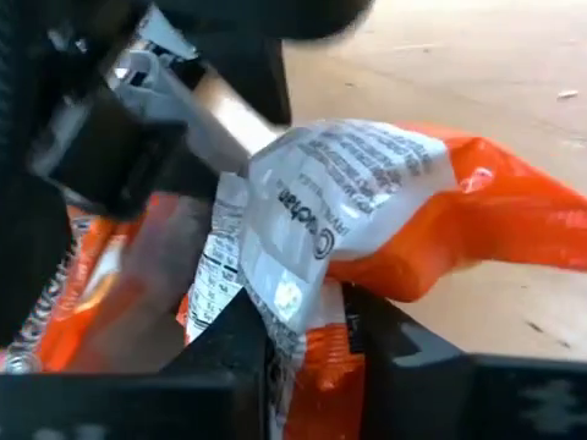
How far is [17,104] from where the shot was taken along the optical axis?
0.236 feet

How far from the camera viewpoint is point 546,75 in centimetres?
15.0

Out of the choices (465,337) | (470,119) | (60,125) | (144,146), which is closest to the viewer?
(60,125)

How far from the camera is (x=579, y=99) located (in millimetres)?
142

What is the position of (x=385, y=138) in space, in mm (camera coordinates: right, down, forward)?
(20, -17, 87)

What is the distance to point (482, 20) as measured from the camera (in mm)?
173

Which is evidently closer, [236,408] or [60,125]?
[236,408]

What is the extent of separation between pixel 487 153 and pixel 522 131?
7.7 cm

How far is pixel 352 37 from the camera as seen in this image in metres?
0.211

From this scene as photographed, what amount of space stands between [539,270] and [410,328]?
0.079m

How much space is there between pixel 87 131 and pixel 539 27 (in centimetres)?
16.5

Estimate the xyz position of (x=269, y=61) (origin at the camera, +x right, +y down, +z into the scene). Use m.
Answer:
(-0.010, -0.062, 0.155)

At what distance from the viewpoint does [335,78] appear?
20.7 centimetres

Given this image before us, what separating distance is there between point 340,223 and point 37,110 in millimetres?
66

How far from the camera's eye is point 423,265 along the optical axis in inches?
3.35

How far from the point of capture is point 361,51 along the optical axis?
0.204m

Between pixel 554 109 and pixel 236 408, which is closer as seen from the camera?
pixel 236 408

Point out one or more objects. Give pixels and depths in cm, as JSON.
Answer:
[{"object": "orange packet", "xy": [453, 226], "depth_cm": 8.7}]
